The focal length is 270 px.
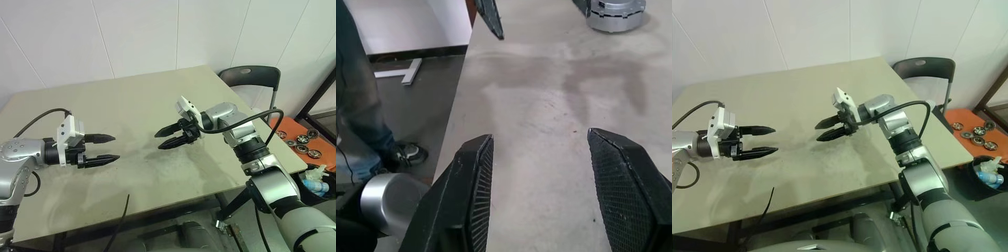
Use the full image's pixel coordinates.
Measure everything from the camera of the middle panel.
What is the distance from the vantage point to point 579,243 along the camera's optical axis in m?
0.204

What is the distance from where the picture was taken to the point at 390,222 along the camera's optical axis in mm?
377

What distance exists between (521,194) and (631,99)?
0.166 metres

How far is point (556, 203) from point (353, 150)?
0.993 metres

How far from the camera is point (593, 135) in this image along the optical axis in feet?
0.334

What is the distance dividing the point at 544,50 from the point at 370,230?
1.143 ft

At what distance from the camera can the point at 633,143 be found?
0.255ft

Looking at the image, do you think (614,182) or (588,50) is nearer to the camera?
(614,182)

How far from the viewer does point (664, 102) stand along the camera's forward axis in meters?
0.285

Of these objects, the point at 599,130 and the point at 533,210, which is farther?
the point at 533,210

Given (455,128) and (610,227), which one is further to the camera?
(455,128)

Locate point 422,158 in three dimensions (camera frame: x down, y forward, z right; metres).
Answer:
(0.148, 1.253, -0.366)

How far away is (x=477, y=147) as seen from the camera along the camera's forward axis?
0.083 m

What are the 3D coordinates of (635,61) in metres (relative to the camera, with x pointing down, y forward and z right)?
(-0.085, 0.343, 0.173)

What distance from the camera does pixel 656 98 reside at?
29.1cm

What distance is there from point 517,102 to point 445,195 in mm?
268

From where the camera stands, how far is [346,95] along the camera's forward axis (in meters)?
0.952

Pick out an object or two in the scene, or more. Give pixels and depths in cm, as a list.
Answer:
- round silver-grey metal puck [614, 12]: 38.0 cm
